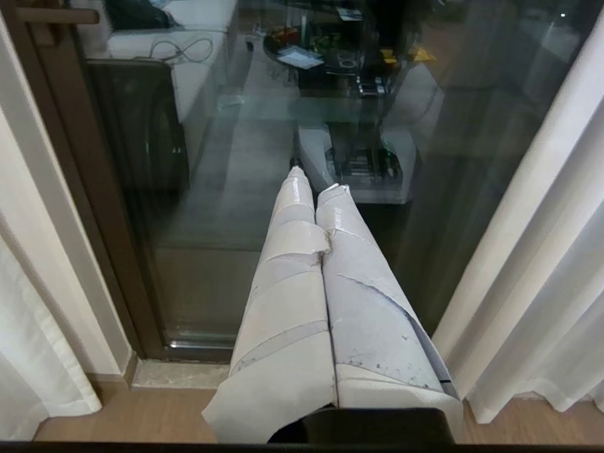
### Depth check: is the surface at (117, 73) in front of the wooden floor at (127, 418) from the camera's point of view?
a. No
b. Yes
b

